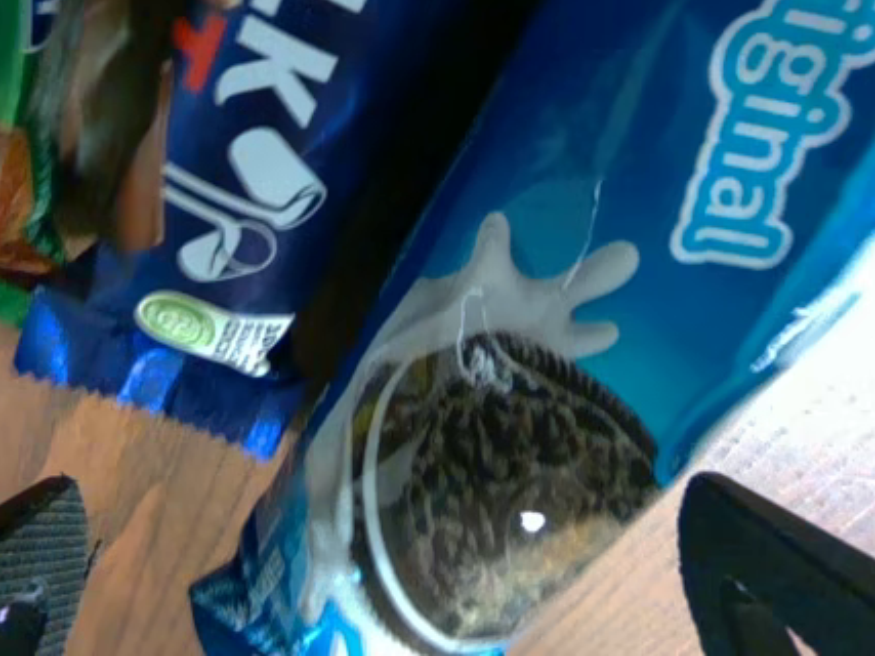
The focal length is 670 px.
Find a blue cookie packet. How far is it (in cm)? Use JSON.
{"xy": [759, 64], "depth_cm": 5.3}
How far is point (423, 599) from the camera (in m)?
0.082
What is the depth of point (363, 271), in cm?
10.3
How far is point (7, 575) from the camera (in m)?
0.076
